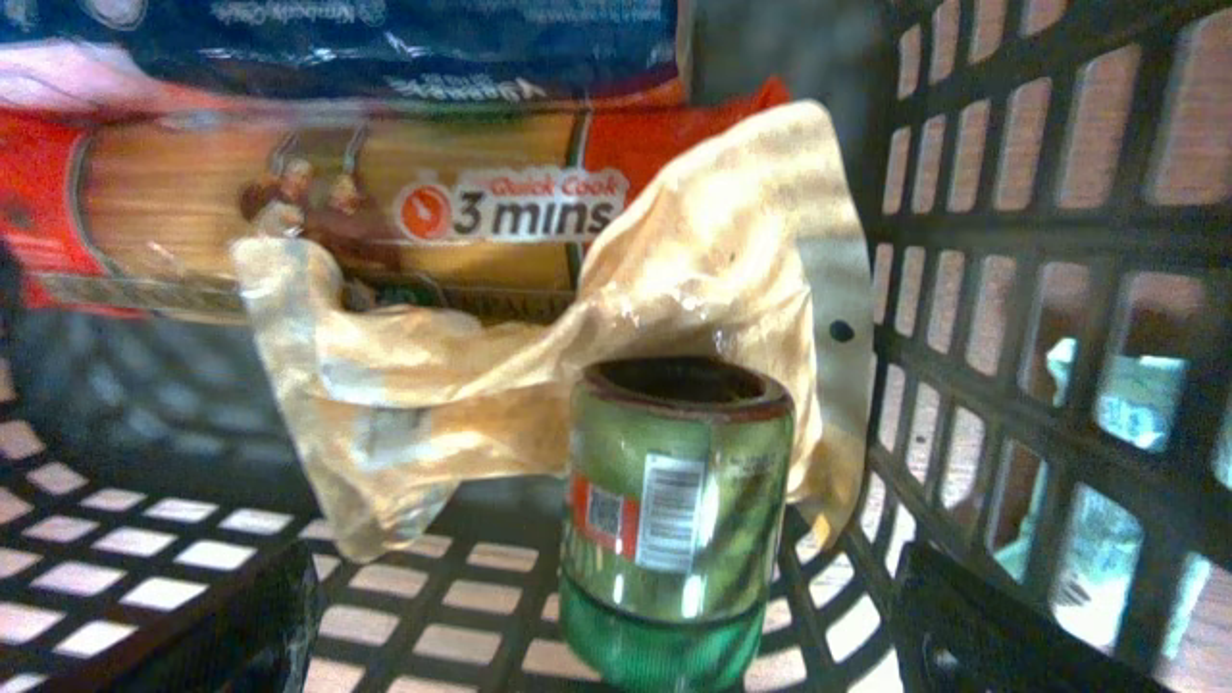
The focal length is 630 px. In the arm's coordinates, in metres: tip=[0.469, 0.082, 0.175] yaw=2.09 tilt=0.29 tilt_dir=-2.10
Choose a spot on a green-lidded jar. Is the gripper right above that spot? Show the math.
Green-lidded jar: at (682, 420)
Spot straight below the gripper: (650, 433)
Gap right in the picture ~ 0.009 m
Gap up in the picture ~ 0.003 m
Picture right, in the arm's axes = (cos(yaw), sin(yaw)) = (cos(2.09), sin(2.09)) = (-0.496, 0.868)
Picture up, in the arm's axes = (-sin(yaw), cos(yaw)) = (-0.868, -0.496)
Move = gap right * picture right + gap up * picture up = 0.009 * (-0.496, 0.868) + 0.003 * (-0.868, -0.496) = (-0.007, 0.006) m
New position = tip + move = (0.469, 0.082) + (-0.007, 0.006) = (0.462, 0.088) m
Distance to move = sqrt((-0.007)**2 + 0.006**2) = 0.009 m
Lined up (within 0.02 m)? 0.009 < 0.02, so yes
